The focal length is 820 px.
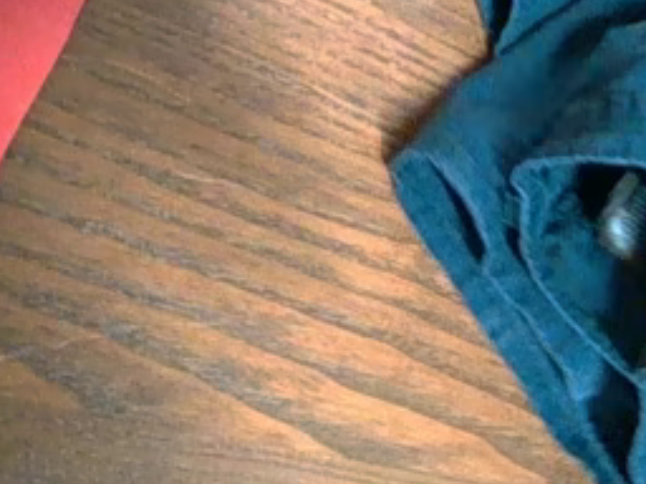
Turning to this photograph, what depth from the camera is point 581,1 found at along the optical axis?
0.986 ft

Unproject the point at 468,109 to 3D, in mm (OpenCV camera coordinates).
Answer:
(49, -44, 274)

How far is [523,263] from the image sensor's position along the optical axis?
272 millimetres

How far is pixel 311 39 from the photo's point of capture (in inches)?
10.17

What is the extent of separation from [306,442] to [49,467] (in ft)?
0.236

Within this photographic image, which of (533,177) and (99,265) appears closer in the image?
(99,265)

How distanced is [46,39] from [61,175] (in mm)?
34

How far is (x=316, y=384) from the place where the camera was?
0.245 metres

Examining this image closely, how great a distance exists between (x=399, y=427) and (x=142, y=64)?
13.2 cm

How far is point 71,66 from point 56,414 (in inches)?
3.59

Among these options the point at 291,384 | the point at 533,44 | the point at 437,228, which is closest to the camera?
the point at 291,384

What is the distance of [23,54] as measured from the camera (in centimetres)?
21.3

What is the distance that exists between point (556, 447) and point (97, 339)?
16.3cm

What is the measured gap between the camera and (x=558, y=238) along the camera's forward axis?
27.7 cm

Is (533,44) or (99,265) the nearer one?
(99,265)

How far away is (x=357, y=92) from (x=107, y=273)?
9.7cm

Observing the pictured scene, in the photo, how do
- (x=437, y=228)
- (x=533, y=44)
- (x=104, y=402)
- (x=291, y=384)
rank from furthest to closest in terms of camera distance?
1. (x=533, y=44)
2. (x=437, y=228)
3. (x=291, y=384)
4. (x=104, y=402)

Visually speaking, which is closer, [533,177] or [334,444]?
[334,444]

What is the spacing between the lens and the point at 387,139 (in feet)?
0.873

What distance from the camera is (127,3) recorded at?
235 millimetres

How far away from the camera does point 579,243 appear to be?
0.917 ft

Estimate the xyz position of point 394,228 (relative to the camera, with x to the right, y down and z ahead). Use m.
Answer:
(0.024, -0.004, 0.264)

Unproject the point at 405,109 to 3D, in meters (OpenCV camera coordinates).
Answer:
(0.027, -0.043, 0.270)
